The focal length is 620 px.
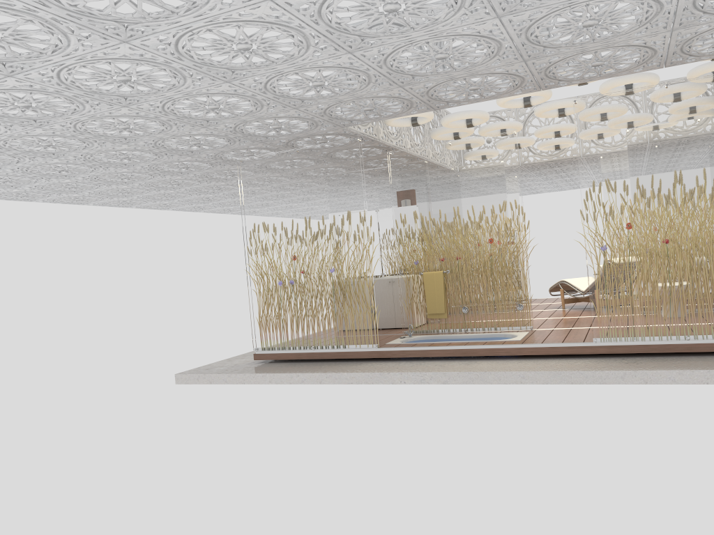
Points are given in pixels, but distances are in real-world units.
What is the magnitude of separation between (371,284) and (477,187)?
2.01 metres

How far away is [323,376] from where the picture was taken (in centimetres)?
717

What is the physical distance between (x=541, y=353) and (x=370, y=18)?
13.6ft

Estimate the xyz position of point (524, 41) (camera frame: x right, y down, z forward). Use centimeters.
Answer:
(140, -189, 515)

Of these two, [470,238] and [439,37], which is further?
[470,238]

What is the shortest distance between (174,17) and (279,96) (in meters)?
2.12

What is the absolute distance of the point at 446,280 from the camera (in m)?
8.50

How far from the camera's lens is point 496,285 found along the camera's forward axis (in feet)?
27.0

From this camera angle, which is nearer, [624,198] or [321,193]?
[624,198]

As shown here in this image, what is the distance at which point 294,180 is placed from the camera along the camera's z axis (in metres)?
7.97

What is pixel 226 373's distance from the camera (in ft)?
25.3

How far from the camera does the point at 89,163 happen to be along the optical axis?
869 centimetres

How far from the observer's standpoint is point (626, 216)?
6.42 m

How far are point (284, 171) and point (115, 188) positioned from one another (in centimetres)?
465

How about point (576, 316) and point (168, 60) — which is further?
point (576, 316)

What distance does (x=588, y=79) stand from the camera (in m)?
6.51

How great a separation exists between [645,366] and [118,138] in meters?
6.28

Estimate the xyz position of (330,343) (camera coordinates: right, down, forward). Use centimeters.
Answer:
(-34, 96, 787)

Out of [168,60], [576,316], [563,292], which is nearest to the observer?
[168,60]

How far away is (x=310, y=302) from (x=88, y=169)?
4.07m

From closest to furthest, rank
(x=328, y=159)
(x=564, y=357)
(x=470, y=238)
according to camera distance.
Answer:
(x=564, y=357)
(x=328, y=159)
(x=470, y=238)

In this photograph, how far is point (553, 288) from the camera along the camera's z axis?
1072 centimetres

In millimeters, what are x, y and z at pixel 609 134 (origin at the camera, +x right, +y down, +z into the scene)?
(2629, -1386, 6450)
